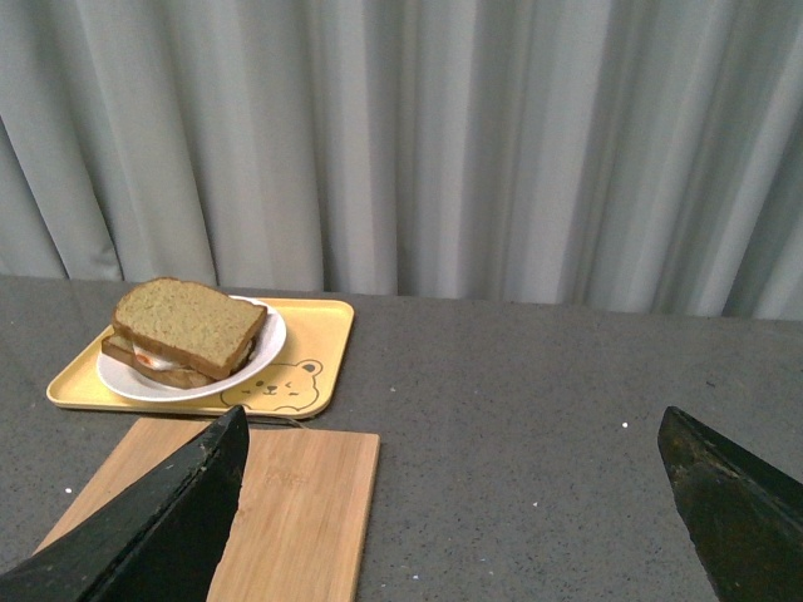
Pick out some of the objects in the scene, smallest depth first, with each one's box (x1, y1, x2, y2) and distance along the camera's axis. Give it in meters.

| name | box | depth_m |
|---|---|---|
| wooden cutting board | [39, 419, 379, 602] | 0.372 |
| sandwich | [102, 277, 267, 389] | 0.508 |
| white plate | [97, 296, 286, 403] | 0.521 |
| yellow tray | [46, 298, 354, 419] | 0.551 |
| gray curtain | [0, 0, 803, 319] | 0.642 |

